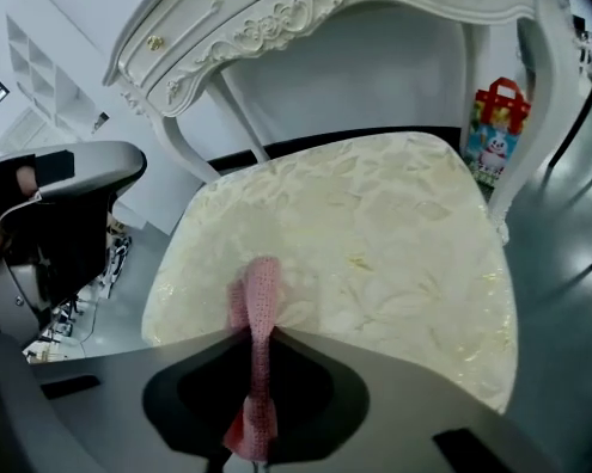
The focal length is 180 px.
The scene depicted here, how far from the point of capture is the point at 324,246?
0.123 m

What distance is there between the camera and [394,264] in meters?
0.103

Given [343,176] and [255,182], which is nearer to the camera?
[343,176]

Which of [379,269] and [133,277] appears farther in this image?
[133,277]

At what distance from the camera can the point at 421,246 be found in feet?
0.334

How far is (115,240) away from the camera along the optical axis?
1.298 meters

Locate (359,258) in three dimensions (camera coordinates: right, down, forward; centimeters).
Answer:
(4.0, 1.4, 11.1)

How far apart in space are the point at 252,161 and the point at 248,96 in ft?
1.317

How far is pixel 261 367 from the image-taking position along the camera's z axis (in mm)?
90

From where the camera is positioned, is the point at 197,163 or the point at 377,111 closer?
the point at 197,163

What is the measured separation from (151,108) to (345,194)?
1.964 ft

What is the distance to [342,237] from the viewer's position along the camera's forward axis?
0.122m

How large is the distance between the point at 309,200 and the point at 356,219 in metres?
0.043

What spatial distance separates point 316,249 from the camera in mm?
124

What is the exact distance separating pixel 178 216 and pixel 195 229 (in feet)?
3.655

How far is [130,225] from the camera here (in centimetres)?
128.1

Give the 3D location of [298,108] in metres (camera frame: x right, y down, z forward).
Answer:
(0.027, -0.559, 0.699)

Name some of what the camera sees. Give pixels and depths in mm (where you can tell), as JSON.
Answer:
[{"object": "small pink cloth", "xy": [256, 300], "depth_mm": 99}, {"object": "red gift bag", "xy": [495, 121]}, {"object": "cushioned seat", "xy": [364, 240], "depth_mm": 116}]
